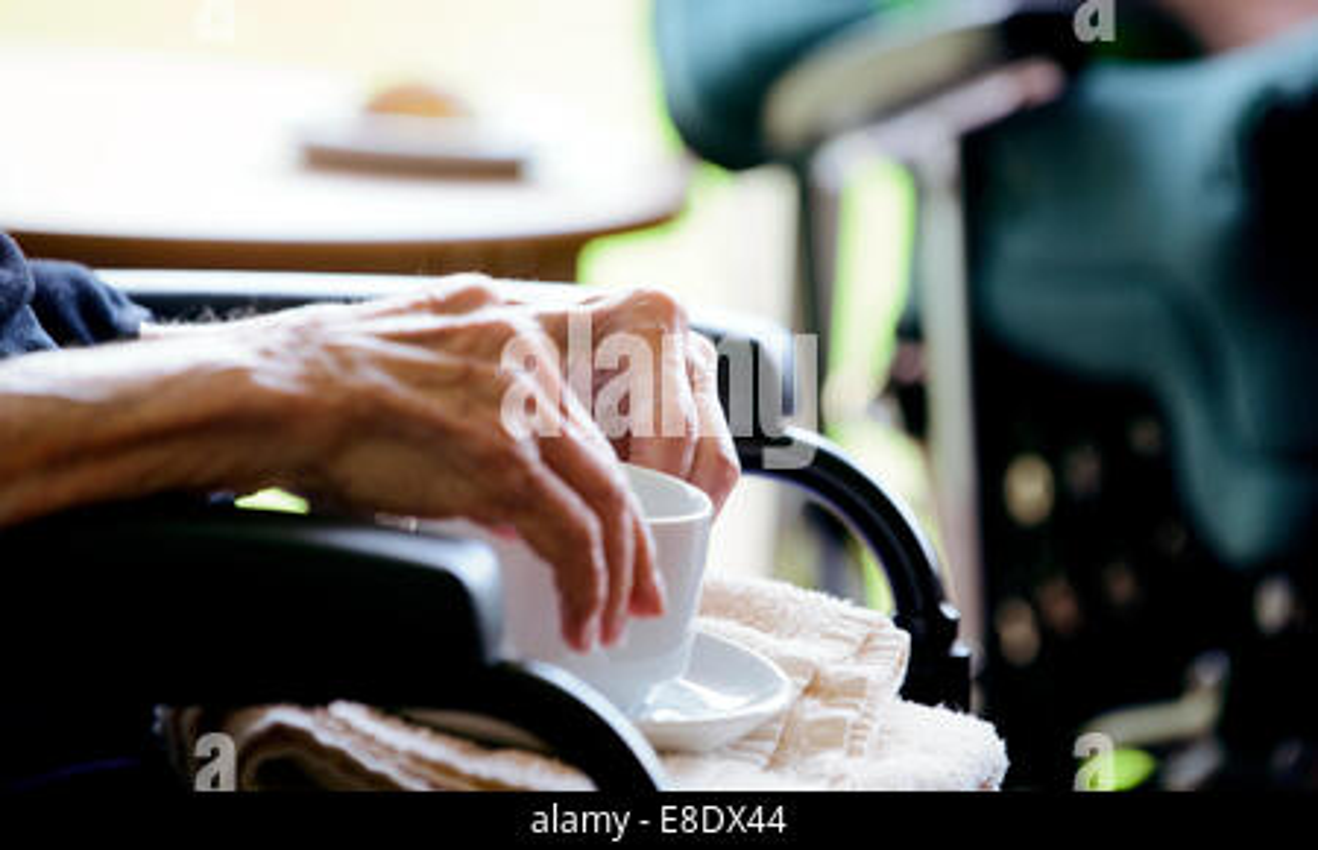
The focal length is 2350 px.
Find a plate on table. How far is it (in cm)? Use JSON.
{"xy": [417, 145], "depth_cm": 160.3}
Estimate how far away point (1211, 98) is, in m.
1.878
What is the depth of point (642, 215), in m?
1.512
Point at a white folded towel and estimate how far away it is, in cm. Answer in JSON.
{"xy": [768, 757], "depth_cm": 88.9}
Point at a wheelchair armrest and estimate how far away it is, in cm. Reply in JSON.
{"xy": [748, 429], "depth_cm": 106.0}
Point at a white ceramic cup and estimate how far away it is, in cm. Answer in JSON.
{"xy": [639, 637], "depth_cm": 86.6}
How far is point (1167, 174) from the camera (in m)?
1.902
